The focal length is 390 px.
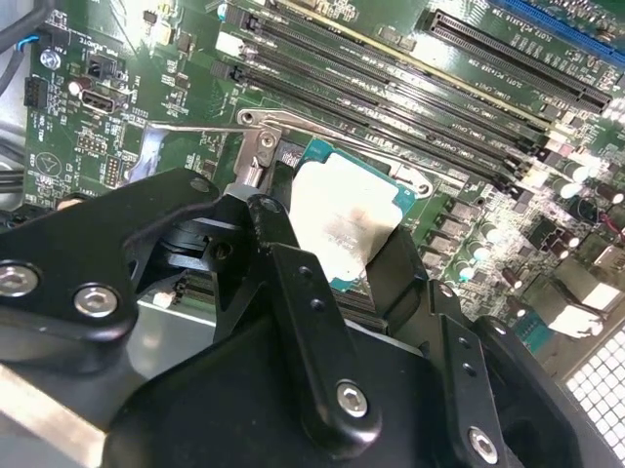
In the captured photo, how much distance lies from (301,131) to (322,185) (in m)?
0.055

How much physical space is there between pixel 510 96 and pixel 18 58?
0.672ft

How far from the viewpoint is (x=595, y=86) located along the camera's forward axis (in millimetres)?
177

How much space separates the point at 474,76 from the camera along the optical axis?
0.173 metres

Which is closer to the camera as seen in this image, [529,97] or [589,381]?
[529,97]

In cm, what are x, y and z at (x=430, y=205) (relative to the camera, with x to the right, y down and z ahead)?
(6.3, -1.4, 20.4)

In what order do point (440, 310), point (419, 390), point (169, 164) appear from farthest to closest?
point (169, 164) > point (440, 310) > point (419, 390)

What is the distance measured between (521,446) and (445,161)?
13.3cm

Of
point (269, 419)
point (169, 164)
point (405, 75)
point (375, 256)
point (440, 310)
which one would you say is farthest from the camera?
point (169, 164)

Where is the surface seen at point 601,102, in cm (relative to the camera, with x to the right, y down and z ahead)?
(13.0, -5.8, 17.1)

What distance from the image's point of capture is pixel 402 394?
78 mm

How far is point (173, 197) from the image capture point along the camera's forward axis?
9.4cm

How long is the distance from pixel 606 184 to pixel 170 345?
0.245 metres

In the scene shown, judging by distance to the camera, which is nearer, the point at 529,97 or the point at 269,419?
the point at 269,419

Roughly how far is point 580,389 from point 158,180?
0.776ft

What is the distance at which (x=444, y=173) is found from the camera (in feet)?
0.640

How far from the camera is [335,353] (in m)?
0.069

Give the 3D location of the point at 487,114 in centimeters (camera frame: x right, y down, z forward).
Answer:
(8.3, -5.5, 18.1)

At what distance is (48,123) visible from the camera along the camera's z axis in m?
0.182

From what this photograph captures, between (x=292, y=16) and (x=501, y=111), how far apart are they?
10.3 cm

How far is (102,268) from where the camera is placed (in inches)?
2.62

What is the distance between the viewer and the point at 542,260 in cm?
22.1

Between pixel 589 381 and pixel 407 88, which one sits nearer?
pixel 407 88
